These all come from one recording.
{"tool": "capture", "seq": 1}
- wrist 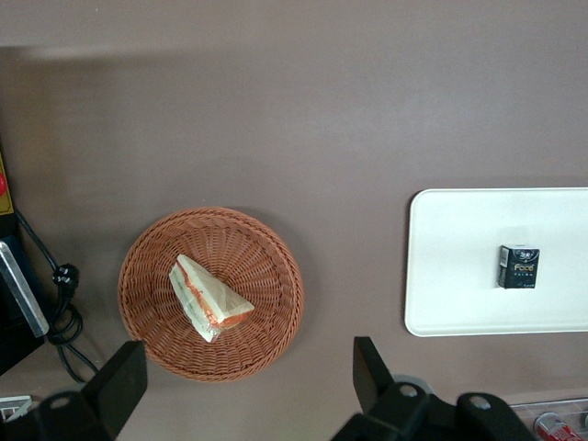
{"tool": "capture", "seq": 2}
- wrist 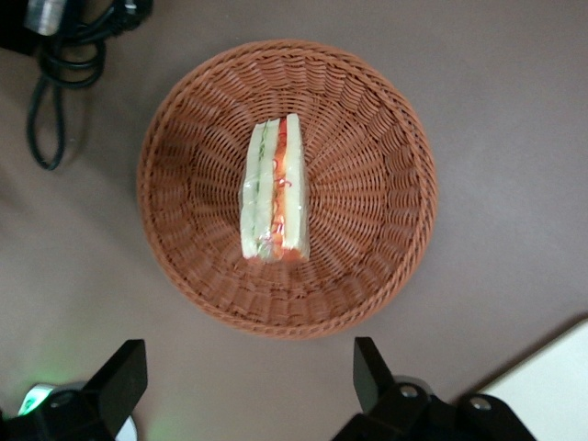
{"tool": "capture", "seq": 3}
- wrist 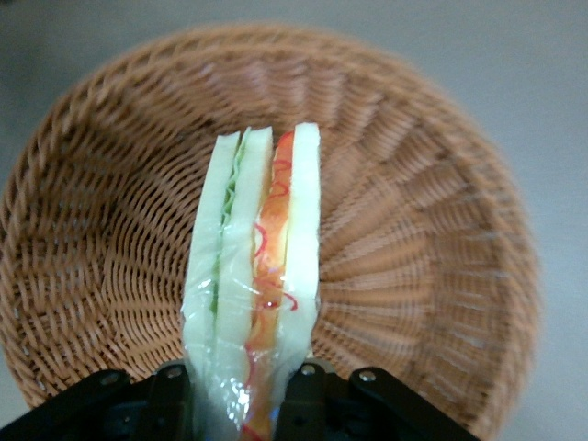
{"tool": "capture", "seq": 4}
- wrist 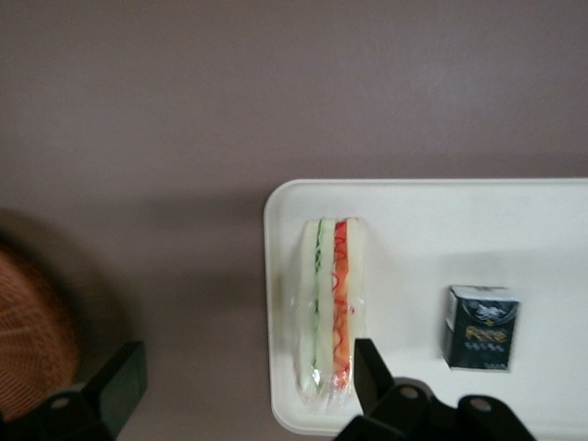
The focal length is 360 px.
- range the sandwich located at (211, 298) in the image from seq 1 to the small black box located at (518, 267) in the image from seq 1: 51.1 cm
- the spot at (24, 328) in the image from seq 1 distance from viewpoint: 56.2 cm
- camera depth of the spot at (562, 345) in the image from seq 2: 40.3 cm
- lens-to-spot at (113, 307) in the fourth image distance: 37.0 cm
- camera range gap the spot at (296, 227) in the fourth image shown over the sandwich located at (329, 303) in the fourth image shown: 4.3 cm
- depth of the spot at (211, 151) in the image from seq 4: 32.5 cm
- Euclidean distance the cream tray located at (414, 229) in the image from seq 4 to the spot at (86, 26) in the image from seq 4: 34.0 cm
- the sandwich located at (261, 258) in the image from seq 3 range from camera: 12.2 cm
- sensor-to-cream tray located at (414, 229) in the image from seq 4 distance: 32.3 cm
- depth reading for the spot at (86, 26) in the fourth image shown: 30.8 cm
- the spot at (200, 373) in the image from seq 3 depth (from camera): 11.2 cm
